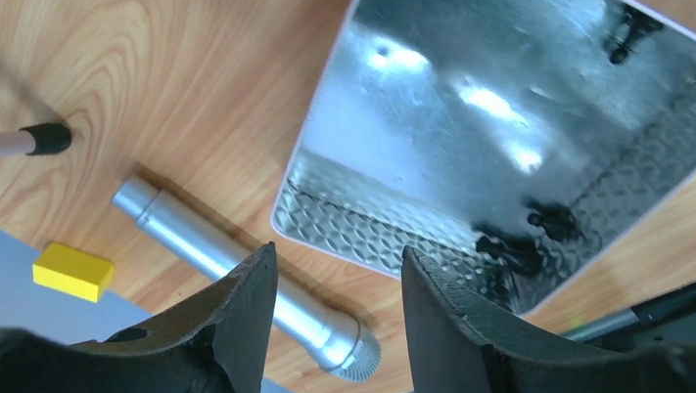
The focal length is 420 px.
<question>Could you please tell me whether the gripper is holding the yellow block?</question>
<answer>No, it isn't.</answer>
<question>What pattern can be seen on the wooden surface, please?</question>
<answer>Curving wood grain lines.</answer>
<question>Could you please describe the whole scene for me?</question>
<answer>A shiny metal tray holding a few small black objects sits on a wooden surface, with a silver, microphone-like cylinder lying beside it. A yellow block rests on a bluish-grey area at the left, and part of a stick-like object with a black end shows at the left edge. Two dark gripper fingers reach in from the bottom of the view.</answer>
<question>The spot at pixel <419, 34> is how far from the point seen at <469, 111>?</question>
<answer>2.0 in.</answer>
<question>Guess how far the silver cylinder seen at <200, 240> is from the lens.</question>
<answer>11.2 in.</answer>
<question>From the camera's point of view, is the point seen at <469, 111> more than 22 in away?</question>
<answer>No.</answer>
